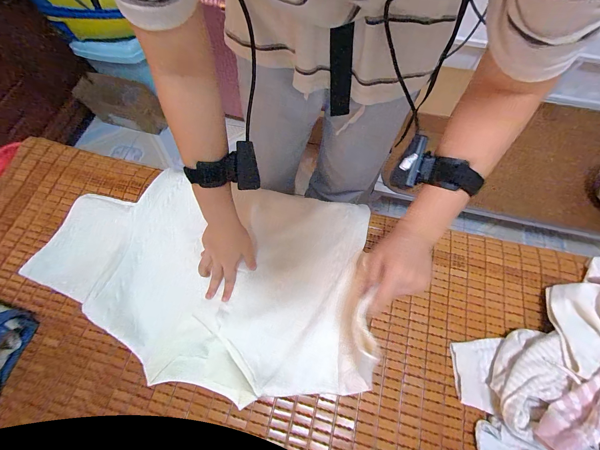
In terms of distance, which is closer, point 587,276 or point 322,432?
point 322,432

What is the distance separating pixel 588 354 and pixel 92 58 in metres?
1.702

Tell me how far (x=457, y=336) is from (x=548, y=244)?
3.165 ft

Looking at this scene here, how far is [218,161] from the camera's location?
0.371m

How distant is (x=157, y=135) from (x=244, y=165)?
112.8cm

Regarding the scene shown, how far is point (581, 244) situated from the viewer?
1.064 metres

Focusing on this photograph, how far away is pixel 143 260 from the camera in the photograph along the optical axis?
516 millimetres

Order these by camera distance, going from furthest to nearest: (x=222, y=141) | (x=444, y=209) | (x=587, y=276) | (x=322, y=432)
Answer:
1. (x=587, y=276)
2. (x=322, y=432)
3. (x=222, y=141)
4. (x=444, y=209)

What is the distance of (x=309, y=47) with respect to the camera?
0.366 meters

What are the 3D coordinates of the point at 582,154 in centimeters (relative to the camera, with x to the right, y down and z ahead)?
(119.0, -29.5, 112.4)

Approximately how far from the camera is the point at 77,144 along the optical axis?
1.310 m

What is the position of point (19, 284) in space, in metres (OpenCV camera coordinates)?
(-0.527, 0.112, 0.502)

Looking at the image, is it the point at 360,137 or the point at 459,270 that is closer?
the point at 459,270

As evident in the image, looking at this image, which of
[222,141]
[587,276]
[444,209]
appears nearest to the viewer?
[444,209]

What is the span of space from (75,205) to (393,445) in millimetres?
709

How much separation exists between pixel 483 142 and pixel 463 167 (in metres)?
0.035

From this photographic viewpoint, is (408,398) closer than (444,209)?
No

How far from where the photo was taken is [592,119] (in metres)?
1.118

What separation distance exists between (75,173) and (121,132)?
0.795 metres

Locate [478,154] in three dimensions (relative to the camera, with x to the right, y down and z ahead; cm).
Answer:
(20.5, -8.0, 30.6)

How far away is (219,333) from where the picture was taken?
1.498 feet

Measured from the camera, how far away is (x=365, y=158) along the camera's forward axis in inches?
22.98

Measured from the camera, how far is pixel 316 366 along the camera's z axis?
42.4 cm
